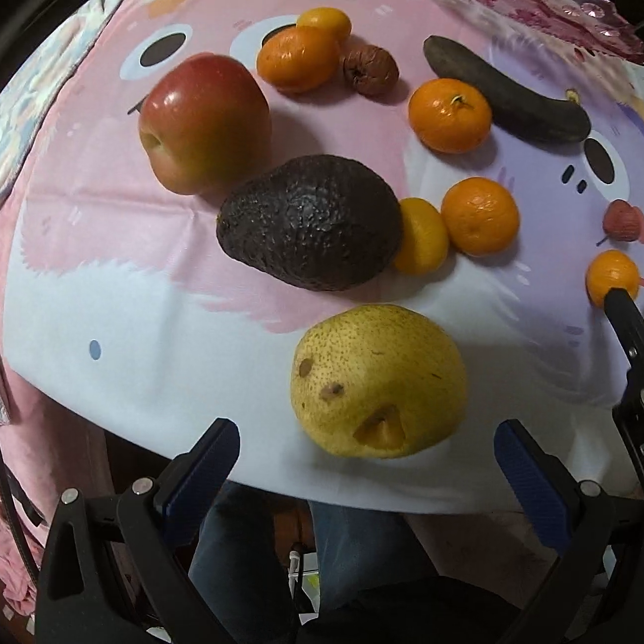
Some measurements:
Copying the photo's arrangement of the dark avocado near 319,222 and the red apple near 204,119 onto a shelf, which side would the red apple near 204,119 occupy, right or left?
=> left
From the camera's view, which of right or left makes the statement 'the red apple near 204,119 lies to the ___ of the yellow pear near 377,376' untrue?
=> right
Suppose the image were accidentally flipped top-to-bottom. On which side of centre would the cartoon-print cloth near 130,316 then be, left or right?
=> left
